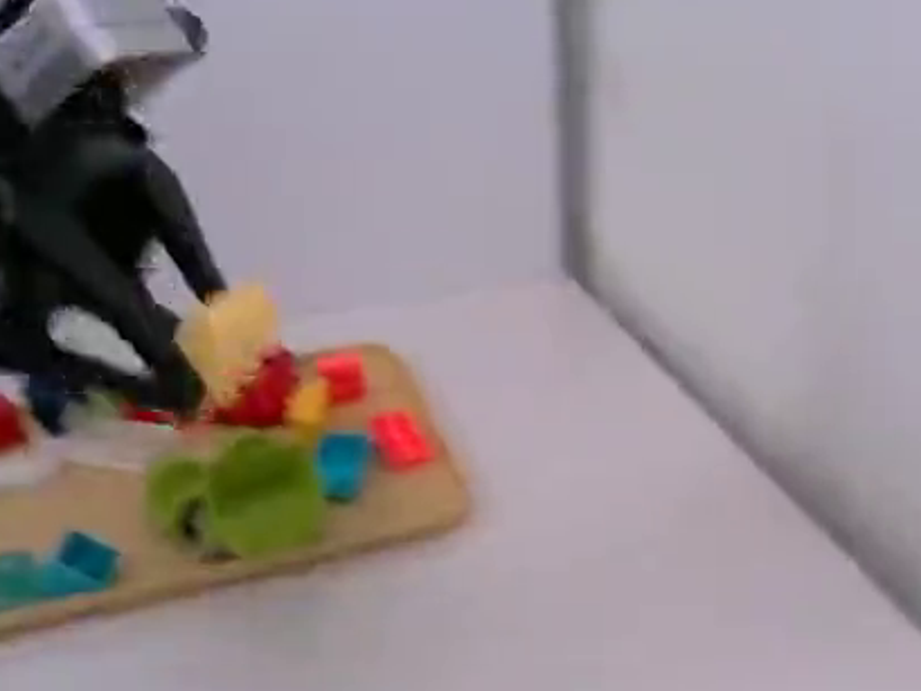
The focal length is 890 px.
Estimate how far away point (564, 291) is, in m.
0.855
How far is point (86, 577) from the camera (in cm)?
48.3
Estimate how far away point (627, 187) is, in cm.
77.0
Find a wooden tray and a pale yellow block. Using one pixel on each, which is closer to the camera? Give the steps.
Wooden tray: at (419, 503), depth ≈ 55.9 cm
Pale yellow block: at (224, 336), depth ≈ 29.0 cm
Compare the depths: 29.0 < 55.9
Answer: pale yellow block
